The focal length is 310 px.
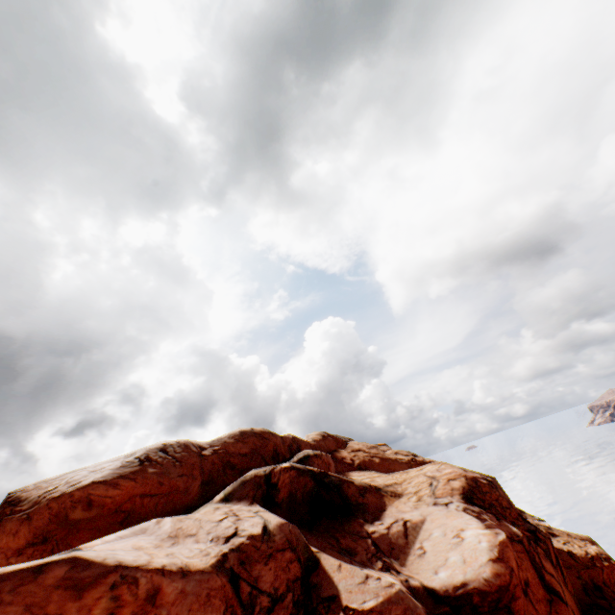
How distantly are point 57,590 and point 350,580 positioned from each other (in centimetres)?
1084

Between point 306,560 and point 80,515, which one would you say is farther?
point 80,515

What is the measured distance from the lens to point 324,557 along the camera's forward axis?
581 inches

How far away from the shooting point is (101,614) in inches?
383

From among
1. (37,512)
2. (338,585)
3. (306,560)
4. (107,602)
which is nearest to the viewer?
(107,602)

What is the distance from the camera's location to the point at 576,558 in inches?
877

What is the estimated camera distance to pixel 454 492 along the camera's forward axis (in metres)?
20.8

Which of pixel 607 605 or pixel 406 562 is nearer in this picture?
pixel 406 562

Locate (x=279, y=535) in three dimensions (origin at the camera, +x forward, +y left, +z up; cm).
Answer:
(1506, 139, -1118)

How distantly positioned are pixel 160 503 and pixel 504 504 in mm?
22746

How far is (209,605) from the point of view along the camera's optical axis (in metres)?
11.1

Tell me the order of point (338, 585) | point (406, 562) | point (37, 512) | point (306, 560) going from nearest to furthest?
point (338, 585)
point (306, 560)
point (406, 562)
point (37, 512)

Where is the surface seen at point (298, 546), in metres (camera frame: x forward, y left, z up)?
(14.92, 0.44, -11.59)

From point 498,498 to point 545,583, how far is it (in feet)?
16.4

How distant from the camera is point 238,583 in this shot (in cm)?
1243

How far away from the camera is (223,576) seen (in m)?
12.2

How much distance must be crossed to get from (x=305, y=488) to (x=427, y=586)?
28.1 ft

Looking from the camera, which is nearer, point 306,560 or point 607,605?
point 306,560

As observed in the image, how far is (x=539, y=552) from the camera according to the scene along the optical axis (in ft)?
57.2

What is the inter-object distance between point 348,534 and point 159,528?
10185mm

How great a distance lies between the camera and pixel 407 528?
59.3ft

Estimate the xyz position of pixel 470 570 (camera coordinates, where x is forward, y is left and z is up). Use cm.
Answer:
(1401, -742, -1197)

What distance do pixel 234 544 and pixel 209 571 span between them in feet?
6.90
